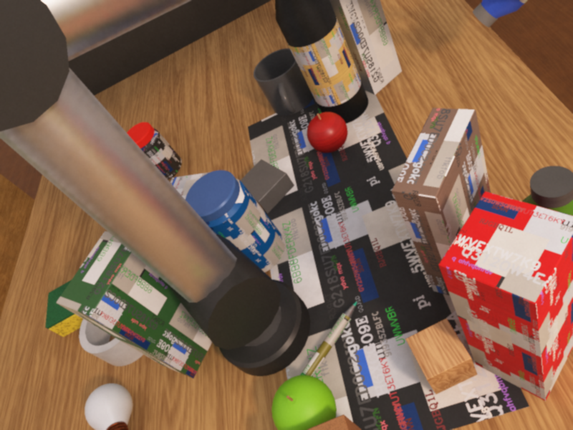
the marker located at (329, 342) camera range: 533 mm
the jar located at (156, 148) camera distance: 818 mm
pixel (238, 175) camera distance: 792 mm
